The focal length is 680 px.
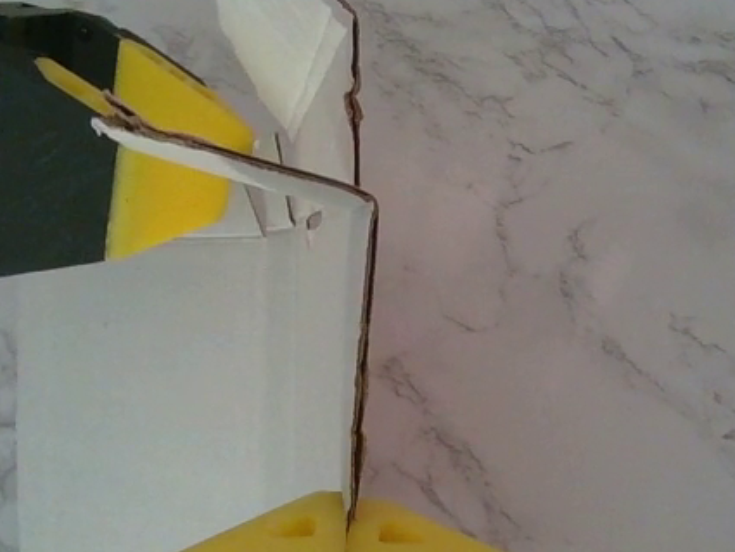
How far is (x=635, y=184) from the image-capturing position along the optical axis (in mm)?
312

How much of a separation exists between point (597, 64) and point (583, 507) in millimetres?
207

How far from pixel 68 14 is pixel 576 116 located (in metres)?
0.229

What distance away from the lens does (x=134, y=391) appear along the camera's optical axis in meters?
0.315

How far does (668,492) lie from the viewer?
10.60 inches

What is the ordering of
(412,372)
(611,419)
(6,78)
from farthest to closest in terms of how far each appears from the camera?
1. (412,372)
2. (611,419)
3. (6,78)

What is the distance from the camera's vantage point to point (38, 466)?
350 mm

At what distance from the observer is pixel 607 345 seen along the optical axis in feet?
0.964

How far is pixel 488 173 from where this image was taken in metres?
0.337

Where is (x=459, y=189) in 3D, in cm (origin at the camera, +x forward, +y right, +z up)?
(33.9, 4.5, 4.3)

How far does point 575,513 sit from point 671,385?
6.5 centimetres

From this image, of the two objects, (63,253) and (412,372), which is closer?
(63,253)

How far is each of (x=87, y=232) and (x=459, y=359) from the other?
0.182 metres

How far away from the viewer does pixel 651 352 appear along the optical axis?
287mm

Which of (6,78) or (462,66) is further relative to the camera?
(462,66)

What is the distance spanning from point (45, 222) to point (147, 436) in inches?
6.15

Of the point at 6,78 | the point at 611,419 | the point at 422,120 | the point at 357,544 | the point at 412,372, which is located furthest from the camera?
the point at 422,120

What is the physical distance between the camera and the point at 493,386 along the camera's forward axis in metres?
0.303

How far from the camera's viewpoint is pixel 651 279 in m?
0.297

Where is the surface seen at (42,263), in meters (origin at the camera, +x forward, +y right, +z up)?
(0.183, -0.089, 0.003)

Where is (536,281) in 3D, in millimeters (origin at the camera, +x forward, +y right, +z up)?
(312, 77, -2)

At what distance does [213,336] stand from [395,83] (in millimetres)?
172

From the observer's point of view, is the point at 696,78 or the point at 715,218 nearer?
the point at 715,218
